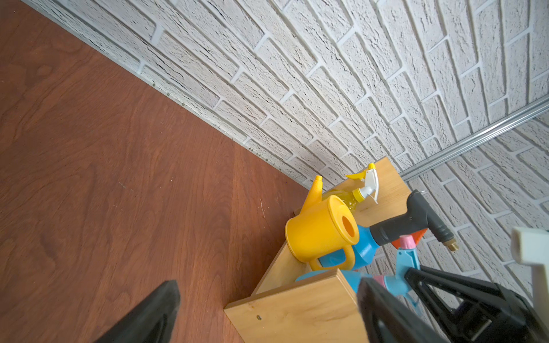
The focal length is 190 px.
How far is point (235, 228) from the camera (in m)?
0.426
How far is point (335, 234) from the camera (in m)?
0.345
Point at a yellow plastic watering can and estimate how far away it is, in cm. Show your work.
Position in the image: (323, 230)
Opposite edges: (308, 262), (345, 204)
Span in pixels = sqrt((345 - 308)**2 + (262 - 204)**2) = 69 px
Physical span ~ 13.5 cm
Depth = focal length * physical span / span in pixels = 190 * 13.5 / 69 = 37.2 cm
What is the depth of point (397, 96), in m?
0.556
